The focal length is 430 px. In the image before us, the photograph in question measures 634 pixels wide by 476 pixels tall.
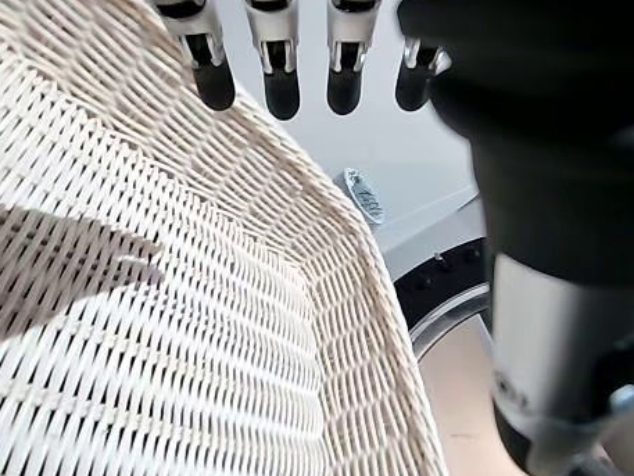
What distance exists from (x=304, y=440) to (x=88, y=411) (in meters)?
0.137

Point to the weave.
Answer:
(254, 326)

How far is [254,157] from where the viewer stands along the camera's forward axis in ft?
0.928

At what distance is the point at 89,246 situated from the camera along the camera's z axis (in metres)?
0.189

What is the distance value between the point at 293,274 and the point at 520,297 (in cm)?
27.2

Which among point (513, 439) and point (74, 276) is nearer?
point (513, 439)

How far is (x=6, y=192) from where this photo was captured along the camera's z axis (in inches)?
6.55

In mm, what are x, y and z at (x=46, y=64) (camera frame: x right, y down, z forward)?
(-136, -87, 207)

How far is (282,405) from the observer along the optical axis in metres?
0.252

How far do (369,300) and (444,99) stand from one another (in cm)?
27.0

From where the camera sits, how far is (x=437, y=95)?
6.4 cm

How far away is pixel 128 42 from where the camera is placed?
0.711ft

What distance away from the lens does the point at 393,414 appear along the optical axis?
0.270 metres

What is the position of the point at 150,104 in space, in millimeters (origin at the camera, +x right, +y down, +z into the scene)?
(-95, -76, 238)

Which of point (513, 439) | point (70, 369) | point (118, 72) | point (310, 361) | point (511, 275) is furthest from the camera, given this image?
point (310, 361)

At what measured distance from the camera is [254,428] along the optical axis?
0.227 metres

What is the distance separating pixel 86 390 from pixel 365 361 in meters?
0.183

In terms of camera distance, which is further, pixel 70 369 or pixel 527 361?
pixel 70 369
